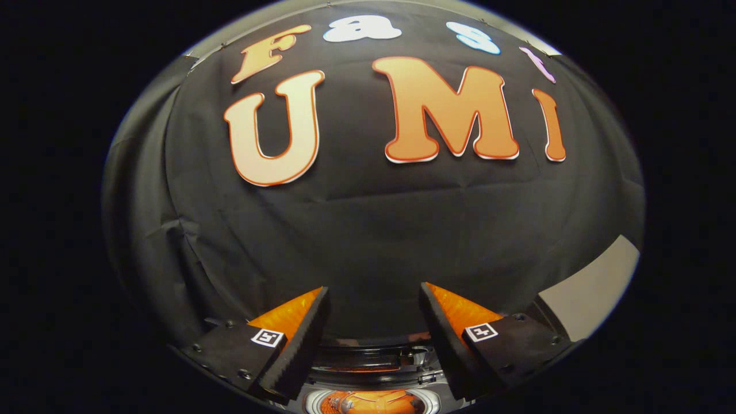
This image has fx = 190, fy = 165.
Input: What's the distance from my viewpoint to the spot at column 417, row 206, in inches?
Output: It's about 17.2 inches away.
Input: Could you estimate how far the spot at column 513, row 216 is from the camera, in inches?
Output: Depth: 17.5 inches.
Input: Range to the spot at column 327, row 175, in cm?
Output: 42.2 centimeters.
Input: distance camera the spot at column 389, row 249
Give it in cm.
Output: I'd say 48.0 centimeters.
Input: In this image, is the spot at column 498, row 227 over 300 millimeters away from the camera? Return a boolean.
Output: True
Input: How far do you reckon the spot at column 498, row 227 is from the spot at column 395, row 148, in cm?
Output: Roughly 37.8 centimeters.
